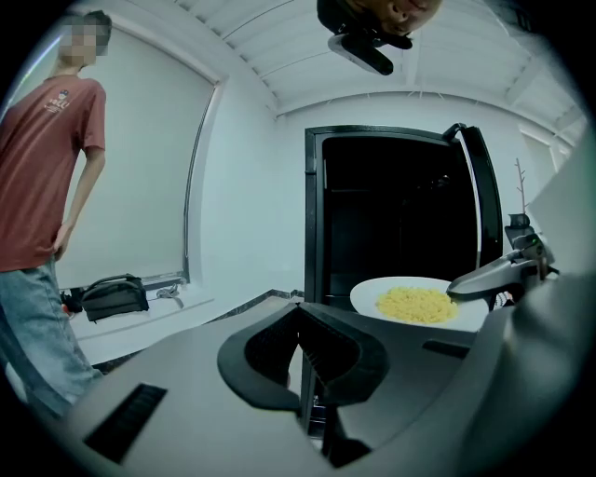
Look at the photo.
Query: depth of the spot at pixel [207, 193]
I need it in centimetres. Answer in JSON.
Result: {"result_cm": 97.3}
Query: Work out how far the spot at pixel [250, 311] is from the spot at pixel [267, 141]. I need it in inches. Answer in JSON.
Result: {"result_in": 81.7}
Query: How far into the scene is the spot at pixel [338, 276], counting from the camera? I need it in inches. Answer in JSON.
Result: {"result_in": 21.3}
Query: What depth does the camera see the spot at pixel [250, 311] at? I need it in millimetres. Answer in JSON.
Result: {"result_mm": 1363}
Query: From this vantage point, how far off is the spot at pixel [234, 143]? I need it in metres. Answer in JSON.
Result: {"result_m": 1.158}
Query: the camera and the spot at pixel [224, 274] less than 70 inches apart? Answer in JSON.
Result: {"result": true}
